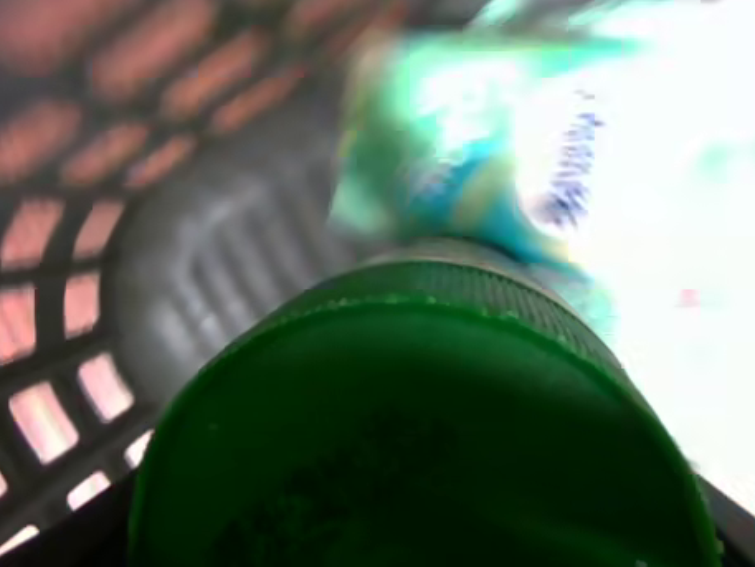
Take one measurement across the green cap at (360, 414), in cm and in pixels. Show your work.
Actual span: about 5.5 cm
Endpoints: (167, 414), (653, 414)
Span in pixels = 653 - 167 = 486 px
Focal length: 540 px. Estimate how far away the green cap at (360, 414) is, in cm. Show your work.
Depth = focal length * actual span / span in pixels = 540 * 5.5 / 486 = 6.1 cm
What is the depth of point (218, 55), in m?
0.115
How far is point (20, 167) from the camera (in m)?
0.114
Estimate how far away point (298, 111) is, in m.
0.158
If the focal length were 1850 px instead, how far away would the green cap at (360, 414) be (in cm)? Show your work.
Depth = focal length * actual span / span in pixels = 1850 * 5.5 / 486 = 20.9 cm
